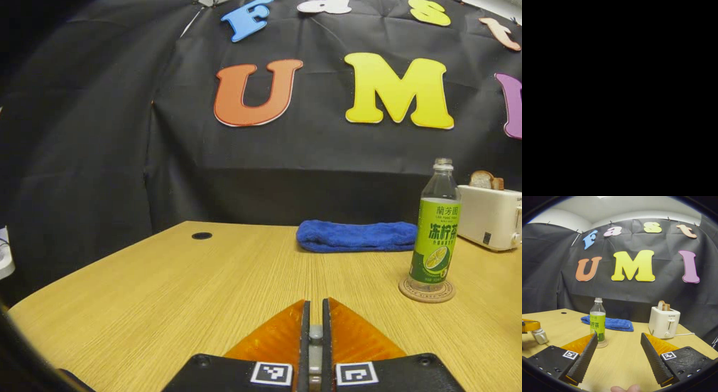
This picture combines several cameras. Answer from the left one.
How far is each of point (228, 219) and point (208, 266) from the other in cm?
35.1

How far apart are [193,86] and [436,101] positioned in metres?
0.83

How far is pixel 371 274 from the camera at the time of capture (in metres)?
0.32

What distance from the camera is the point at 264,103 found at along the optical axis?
2.225 feet

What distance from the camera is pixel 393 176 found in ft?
1.77

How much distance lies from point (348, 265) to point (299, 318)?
28.5cm

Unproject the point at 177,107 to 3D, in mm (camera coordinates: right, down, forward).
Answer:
(-334, -374, 760)

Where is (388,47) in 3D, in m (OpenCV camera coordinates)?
(0.368, -0.577, 0.509)

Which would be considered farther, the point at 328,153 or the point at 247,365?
the point at 328,153

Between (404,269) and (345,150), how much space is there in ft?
1.32

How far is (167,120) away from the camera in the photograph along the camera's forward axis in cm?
76.9

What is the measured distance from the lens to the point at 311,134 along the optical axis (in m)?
0.62

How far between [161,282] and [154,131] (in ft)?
2.25

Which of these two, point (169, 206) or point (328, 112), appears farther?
point (169, 206)

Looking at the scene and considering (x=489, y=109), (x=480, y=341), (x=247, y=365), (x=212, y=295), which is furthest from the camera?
(x=489, y=109)

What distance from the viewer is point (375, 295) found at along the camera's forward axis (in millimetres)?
249

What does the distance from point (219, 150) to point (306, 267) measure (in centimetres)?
51.8

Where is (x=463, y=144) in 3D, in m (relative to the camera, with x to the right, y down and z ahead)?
(0.563, -0.186, 0.443)

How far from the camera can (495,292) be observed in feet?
0.52

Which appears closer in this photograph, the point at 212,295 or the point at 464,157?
the point at 212,295

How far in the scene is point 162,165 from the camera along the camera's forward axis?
31.21 inches

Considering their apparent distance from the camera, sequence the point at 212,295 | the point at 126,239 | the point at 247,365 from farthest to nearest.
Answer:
the point at 126,239 > the point at 212,295 > the point at 247,365

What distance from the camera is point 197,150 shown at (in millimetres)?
746
